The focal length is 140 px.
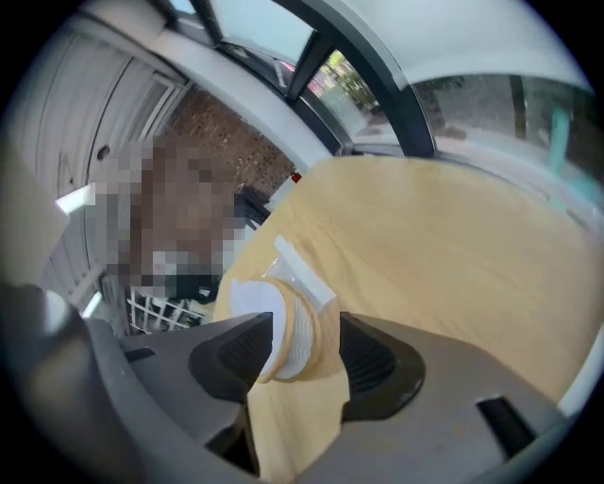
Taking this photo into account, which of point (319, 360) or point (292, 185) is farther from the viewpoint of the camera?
point (292, 185)

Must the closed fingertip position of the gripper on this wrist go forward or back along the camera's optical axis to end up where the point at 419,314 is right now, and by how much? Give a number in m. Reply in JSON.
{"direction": "back", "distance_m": 0.021}

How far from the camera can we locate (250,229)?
2.685m

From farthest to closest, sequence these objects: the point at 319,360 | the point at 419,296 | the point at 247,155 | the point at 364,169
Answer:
1. the point at 247,155
2. the point at 364,169
3. the point at 319,360
4. the point at 419,296

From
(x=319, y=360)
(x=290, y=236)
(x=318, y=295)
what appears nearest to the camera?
(x=319, y=360)

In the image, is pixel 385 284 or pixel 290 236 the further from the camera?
pixel 290 236

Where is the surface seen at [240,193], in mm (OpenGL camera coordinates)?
(-1022, 811, -2114)

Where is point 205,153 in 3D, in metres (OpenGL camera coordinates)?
(-1.568, 1.435, -1.787)

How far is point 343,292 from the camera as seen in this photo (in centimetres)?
14.6

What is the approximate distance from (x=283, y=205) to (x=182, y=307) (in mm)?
4139

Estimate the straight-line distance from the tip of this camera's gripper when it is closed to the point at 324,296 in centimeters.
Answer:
5.8

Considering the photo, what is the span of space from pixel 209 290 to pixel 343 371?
2.515m

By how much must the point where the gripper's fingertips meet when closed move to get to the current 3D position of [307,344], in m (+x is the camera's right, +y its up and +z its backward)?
(0.010, -0.040, -0.010)

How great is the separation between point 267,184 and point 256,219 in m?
0.637

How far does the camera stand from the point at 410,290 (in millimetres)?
100

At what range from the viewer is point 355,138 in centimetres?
112.2

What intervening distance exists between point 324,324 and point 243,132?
2.604 m

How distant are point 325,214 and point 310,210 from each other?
57 mm

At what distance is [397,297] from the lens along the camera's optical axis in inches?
4.13

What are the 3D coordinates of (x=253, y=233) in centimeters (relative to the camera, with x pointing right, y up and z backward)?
(-100.3, 21.6, -274.5)

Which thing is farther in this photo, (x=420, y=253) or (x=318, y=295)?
(x=318, y=295)

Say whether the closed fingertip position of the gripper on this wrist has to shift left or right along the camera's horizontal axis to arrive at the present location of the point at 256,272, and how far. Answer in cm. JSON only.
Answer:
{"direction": "left", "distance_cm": 10.6}

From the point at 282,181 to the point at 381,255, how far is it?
2.511 meters

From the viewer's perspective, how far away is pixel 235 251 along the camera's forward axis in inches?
113.09

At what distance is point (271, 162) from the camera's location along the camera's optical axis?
7.009ft

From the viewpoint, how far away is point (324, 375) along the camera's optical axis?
10.6cm

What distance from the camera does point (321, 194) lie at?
0.296 meters
